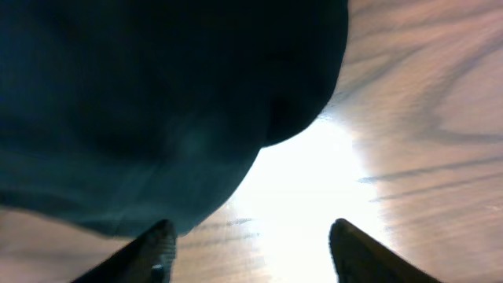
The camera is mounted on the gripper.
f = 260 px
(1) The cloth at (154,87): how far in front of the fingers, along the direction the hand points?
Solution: 6.4 cm
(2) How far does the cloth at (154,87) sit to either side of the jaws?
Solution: 5.2 cm left
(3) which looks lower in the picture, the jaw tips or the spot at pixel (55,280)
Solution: the spot at pixel (55,280)
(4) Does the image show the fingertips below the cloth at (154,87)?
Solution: yes
